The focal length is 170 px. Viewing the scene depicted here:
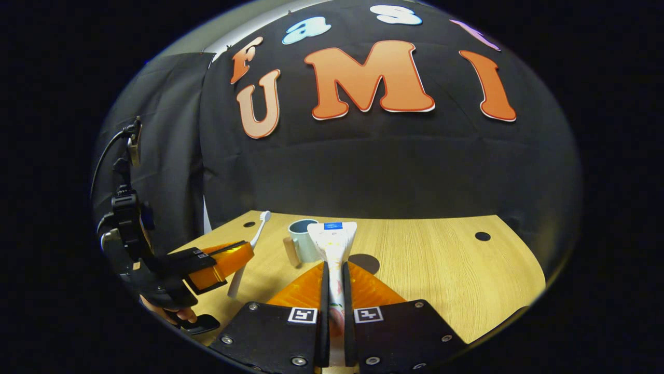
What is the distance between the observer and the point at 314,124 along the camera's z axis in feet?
1.509

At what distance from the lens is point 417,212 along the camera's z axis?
1.481 ft

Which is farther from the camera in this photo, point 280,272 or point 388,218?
point 388,218

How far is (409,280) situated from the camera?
24.6 centimetres

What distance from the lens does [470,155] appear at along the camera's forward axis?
12.54 inches

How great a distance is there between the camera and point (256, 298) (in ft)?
0.762

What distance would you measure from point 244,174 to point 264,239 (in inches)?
14.63

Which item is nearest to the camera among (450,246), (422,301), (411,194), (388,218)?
(422,301)

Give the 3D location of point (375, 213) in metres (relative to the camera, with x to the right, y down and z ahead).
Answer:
(0.130, 0.078, 0.504)

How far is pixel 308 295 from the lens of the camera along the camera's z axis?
84 mm

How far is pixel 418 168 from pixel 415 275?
30.0 cm

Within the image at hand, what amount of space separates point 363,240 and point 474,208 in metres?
0.367

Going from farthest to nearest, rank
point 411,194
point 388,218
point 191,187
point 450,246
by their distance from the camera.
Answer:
point 191,187, point 388,218, point 411,194, point 450,246

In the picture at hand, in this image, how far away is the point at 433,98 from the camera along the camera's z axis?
297 mm

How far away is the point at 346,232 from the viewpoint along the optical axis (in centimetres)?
15.3

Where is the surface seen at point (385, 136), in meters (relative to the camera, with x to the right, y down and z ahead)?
(0.133, -0.161, 0.398)

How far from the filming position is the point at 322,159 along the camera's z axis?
1.629 feet

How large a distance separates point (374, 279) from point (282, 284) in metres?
0.259

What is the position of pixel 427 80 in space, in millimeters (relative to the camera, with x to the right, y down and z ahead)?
(237, -319, 279)

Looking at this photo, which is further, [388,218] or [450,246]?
[388,218]

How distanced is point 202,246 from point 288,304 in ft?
1.780

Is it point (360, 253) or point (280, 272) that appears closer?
point (280, 272)

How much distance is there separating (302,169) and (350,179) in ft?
0.546
